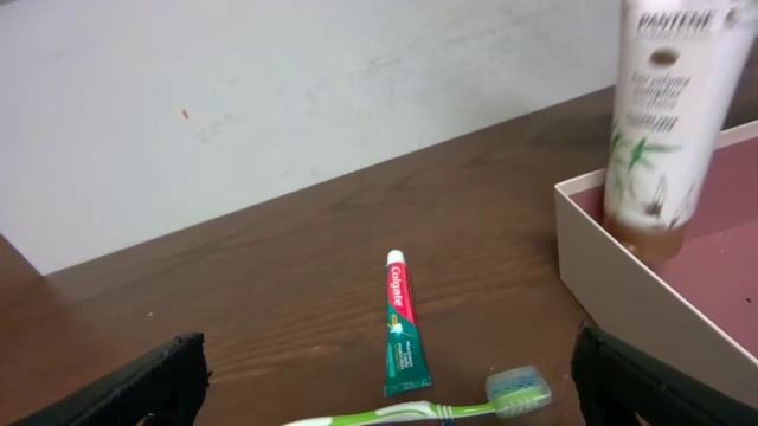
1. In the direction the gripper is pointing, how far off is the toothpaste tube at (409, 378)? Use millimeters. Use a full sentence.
In the pointing direction, the distance still to close between the jaws and the toothpaste tube at (409, 378) is 124 mm.
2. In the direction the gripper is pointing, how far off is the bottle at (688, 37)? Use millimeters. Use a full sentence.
In the pointing direction, the distance still to close between the jaws and the bottle at (688, 37) is 125 mm.
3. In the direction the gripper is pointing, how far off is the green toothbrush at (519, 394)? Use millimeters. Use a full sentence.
In the pointing direction, the distance still to close between the jaws and the green toothbrush at (519, 394) is 91 mm.
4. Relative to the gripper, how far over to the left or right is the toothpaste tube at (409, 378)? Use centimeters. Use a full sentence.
The left-right offset of the toothpaste tube at (409, 378) with respect to the end effector is 2.0 cm right.
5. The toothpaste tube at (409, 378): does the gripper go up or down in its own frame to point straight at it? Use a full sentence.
In the tool frame, the vertical direction toward the toothpaste tube at (409, 378) is down.
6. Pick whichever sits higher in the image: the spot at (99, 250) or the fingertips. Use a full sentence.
The spot at (99, 250) is higher in the image.
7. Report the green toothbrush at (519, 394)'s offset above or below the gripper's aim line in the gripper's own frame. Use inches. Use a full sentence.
In gripper coordinates, the vertical correction needed to align with the green toothbrush at (519, 394) is 5.1 in down.
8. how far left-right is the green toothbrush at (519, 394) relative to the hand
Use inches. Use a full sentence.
With respect to the gripper tips, the lateral displacement of the green toothbrush at (519, 394) is 3.3 in right.
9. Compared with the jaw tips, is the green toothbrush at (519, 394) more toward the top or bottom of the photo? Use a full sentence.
The green toothbrush at (519, 394) is closer to the bottom edge than the jaw tips.
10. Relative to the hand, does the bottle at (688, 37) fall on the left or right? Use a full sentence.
Relative to my fingers, the bottle at (688, 37) is on my right.
